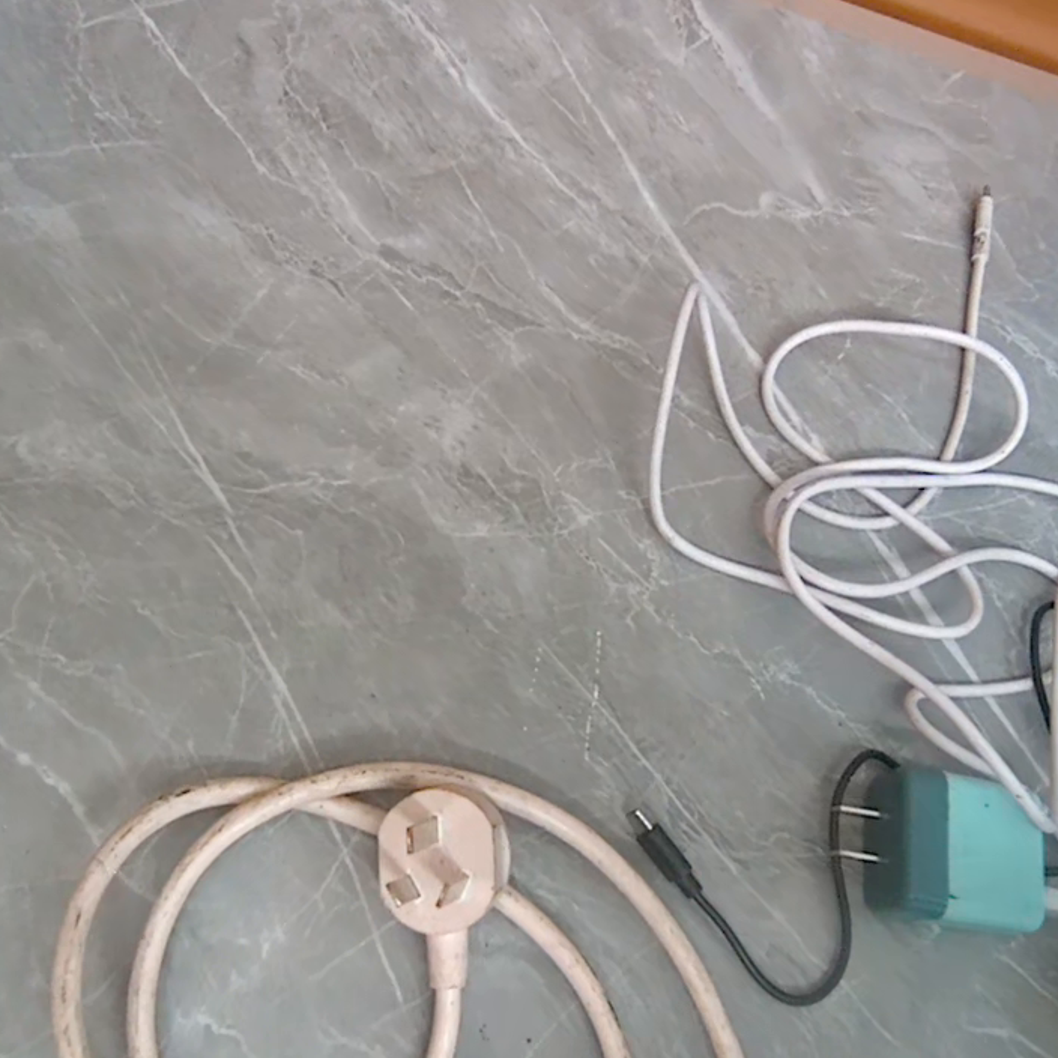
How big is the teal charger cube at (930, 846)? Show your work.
Actual size: about 5.0 cm
Opposite edges: (868, 836), (1043, 864)
Apparent size = sqrt((1043 - 868)^2 + (864 - 836)^2) = 177 px
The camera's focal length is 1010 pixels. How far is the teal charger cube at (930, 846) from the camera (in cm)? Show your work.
Depth = focal length * actual size / apparent size = 1010 * 5.0 / 177 = 28.5 cm
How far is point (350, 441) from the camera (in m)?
0.34
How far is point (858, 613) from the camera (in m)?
0.34
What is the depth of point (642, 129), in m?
0.40
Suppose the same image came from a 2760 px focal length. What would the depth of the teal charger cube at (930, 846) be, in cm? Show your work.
Depth = focal length * actual size / apparent size = 2760 * 5.0 / 177 = 78.0 cm
